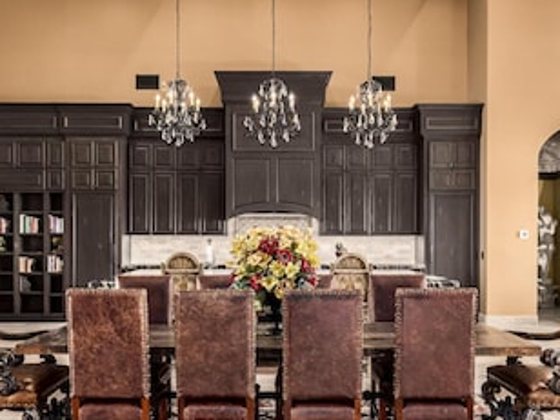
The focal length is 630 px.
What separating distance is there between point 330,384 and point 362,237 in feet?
21.5

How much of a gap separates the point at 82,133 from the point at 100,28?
1.79 m

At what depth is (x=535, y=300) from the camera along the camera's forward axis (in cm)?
893

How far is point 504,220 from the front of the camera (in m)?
9.00

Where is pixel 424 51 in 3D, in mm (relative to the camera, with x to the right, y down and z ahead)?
(2221, -2414, 9987)

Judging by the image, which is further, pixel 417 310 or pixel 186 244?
pixel 186 244

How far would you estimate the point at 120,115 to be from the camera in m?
9.32

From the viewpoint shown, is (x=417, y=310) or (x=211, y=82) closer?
(x=417, y=310)

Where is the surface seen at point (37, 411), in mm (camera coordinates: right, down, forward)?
(-1288, 1072, 3277)

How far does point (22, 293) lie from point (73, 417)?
267 inches

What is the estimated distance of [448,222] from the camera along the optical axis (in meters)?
9.36

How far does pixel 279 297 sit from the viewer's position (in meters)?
3.70

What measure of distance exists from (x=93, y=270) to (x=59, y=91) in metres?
2.86

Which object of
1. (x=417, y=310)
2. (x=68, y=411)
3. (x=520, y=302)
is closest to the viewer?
(x=417, y=310)

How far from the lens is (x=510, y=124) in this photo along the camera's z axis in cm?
908

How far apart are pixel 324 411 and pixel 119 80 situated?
26.0 ft

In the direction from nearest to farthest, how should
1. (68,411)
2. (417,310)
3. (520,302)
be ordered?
(417,310)
(68,411)
(520,302)

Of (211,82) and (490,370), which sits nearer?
(490,370)

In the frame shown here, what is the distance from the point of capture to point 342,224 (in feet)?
31.3

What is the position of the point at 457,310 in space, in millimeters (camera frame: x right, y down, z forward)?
(868, 494, 3090)

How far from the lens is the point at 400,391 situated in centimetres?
310

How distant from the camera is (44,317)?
9.16 meters

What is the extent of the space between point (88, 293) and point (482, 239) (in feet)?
23.6
